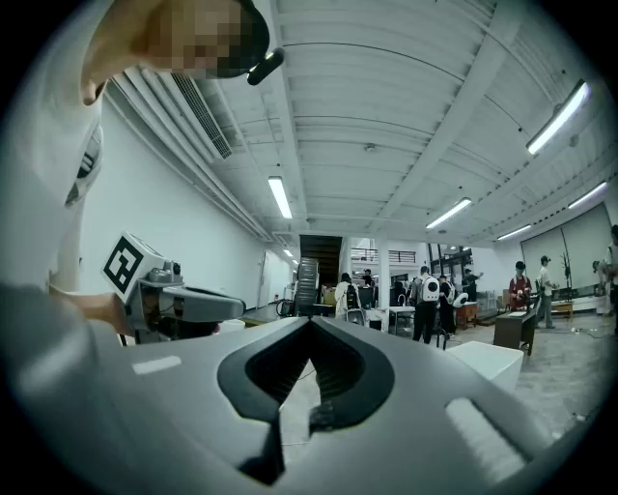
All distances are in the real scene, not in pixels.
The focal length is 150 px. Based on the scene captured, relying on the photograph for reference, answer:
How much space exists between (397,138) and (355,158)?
558mm

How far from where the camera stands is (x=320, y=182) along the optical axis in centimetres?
220.3

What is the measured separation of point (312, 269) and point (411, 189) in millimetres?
2808

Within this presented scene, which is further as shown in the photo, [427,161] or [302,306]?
[302,306]

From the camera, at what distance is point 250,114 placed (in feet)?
3.75

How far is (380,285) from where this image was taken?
3.27 meters

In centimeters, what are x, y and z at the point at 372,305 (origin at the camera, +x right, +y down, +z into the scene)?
(140.5, 142.6, 310.8)

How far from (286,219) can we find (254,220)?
2.804 feet

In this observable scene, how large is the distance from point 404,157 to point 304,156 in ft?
4.21

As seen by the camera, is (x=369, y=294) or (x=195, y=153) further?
(x=369, y=294)

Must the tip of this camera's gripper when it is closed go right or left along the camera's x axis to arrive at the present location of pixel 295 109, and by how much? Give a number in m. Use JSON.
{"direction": "left", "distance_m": 0.151}

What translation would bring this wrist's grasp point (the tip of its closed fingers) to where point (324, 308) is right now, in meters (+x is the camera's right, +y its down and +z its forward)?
(0.271, 1.252, 2.710)

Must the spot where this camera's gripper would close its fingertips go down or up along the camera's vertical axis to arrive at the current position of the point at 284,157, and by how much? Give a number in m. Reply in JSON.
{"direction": "up", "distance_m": 1.212}

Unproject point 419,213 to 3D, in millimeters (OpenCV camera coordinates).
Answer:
(2331, -687, 2700)

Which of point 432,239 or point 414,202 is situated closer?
point 414,202

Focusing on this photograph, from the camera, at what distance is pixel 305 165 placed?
6.185ft

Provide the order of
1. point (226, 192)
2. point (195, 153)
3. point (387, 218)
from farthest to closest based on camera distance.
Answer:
point (387, 218), point (226, 192), point (195, 153)

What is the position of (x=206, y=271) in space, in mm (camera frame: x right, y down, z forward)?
(-1837, 457, 2183)

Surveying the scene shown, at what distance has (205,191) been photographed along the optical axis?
77.38 inches

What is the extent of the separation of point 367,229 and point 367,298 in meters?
1.78

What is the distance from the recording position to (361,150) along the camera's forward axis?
1539 millimetres

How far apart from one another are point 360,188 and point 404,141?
1.01m

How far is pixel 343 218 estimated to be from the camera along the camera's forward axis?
3.39m

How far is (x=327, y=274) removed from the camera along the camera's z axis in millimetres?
4964

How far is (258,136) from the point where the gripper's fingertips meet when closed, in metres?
1.98

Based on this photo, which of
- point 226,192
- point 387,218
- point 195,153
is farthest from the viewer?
point 387,218

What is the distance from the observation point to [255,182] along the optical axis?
88.08 inches
